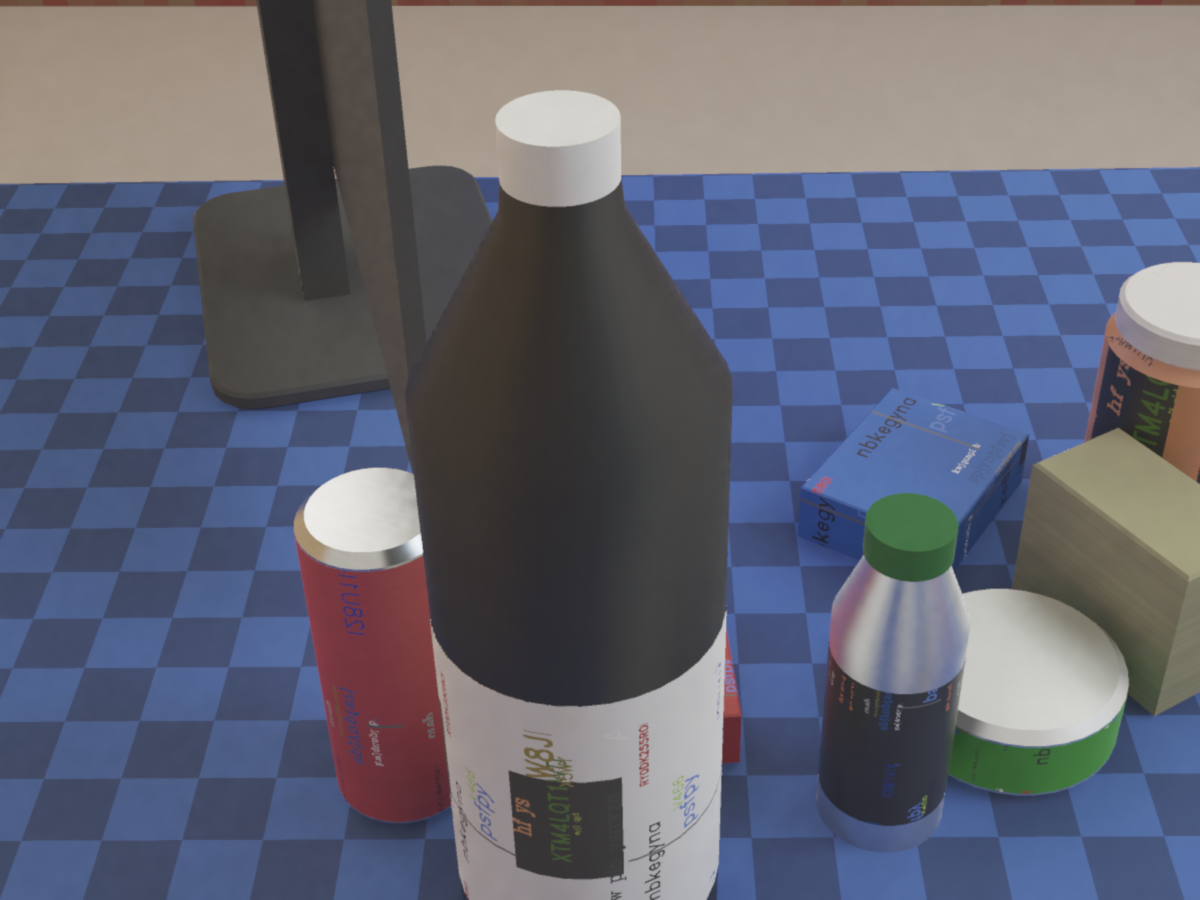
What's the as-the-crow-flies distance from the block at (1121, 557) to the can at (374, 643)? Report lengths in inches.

11.4

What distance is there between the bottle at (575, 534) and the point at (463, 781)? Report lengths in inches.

4.8

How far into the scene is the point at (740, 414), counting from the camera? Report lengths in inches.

32.6

